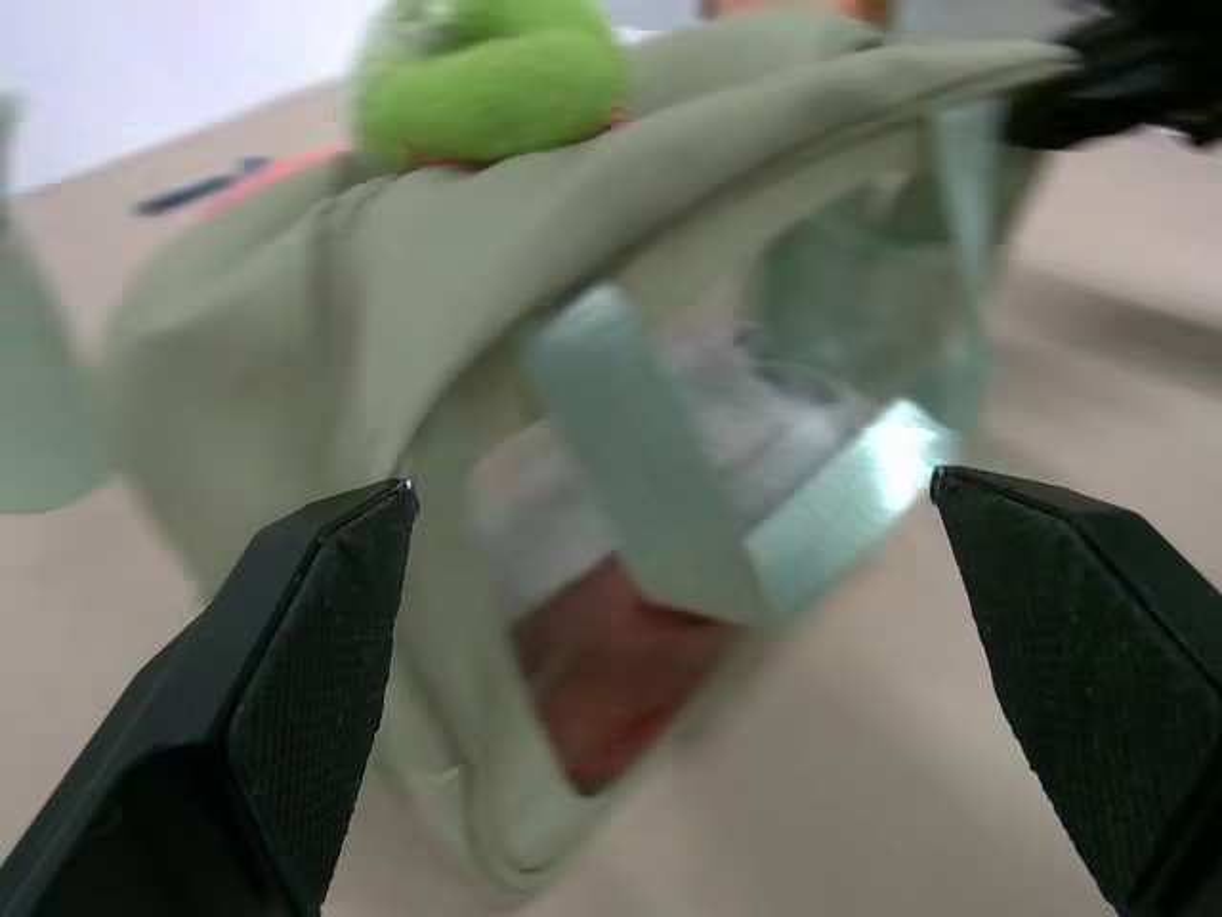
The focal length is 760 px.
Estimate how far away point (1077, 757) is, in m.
0.072
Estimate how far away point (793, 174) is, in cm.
15.3
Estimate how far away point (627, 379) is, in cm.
12.7
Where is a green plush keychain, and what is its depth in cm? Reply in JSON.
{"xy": [464, 81], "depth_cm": 14.5}
